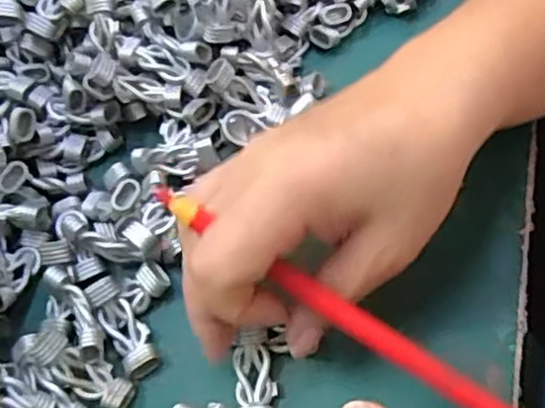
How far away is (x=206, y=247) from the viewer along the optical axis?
0.783ft

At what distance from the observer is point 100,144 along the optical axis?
361 millimetres

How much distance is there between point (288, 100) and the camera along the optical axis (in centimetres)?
34.7

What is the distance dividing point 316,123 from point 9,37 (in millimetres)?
222

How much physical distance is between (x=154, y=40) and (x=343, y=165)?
0.159 m

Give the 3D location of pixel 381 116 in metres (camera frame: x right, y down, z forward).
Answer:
(0.038, -0.031, 0.243)

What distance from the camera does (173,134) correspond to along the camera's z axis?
0.354 metres

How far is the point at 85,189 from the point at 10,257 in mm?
47

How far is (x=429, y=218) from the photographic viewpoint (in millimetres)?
247

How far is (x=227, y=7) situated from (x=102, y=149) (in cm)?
9.6

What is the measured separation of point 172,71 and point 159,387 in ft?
0.494

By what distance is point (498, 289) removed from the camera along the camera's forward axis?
0.297 meters

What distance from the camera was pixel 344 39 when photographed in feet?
1.222

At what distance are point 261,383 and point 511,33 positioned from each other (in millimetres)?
170

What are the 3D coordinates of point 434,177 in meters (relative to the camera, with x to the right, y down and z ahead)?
(0.057, -0.009, 0.241)

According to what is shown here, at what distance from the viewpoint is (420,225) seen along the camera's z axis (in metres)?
0.244

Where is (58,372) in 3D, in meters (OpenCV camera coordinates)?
(-0.087, 0.070, 0.293)

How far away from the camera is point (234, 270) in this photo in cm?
23.1
